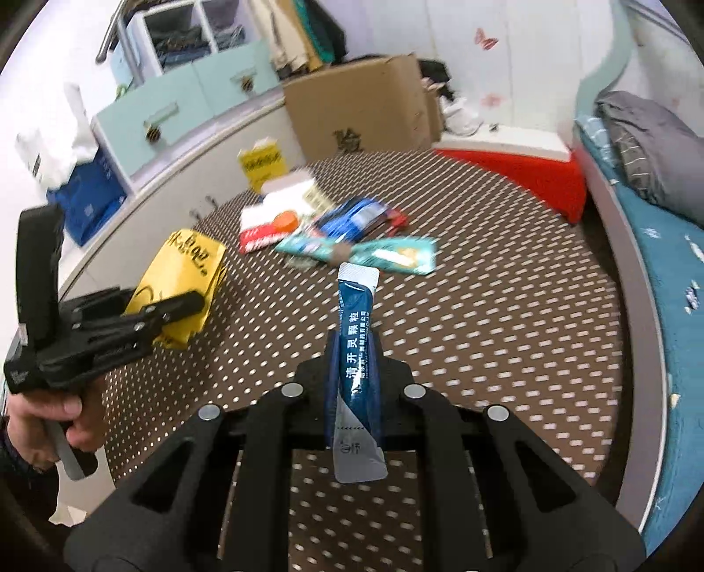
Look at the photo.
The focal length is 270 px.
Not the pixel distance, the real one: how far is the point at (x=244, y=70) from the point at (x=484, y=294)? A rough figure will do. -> 110 cm
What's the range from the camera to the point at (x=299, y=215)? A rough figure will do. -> 30 cm
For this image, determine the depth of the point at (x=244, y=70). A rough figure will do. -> 76 cm
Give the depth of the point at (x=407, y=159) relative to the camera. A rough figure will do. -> 36 cm
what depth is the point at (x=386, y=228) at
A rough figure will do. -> 27 cm
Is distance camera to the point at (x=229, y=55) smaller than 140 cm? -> Yes
